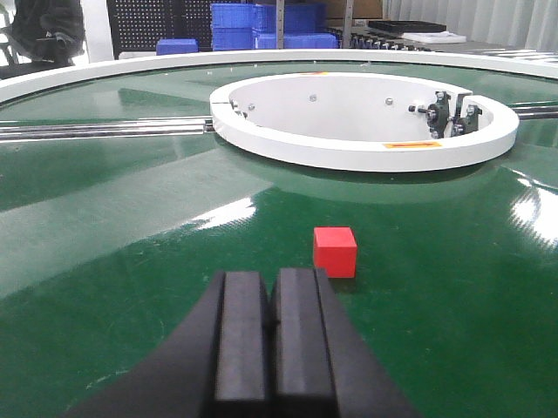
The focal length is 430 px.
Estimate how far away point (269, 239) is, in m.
0.47
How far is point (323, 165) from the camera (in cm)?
62.6
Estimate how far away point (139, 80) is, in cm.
132.8
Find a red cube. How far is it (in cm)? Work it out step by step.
Position in the image: (335, 251)
Edges: (335, 226), (335, 278)
Span in the image = 278 - 226 = 52 px
Actual span ≈ 4.8 cm
Depth = focal length × actual span / span in the image = 430 × 4.8 / 52 = 39.7 cm
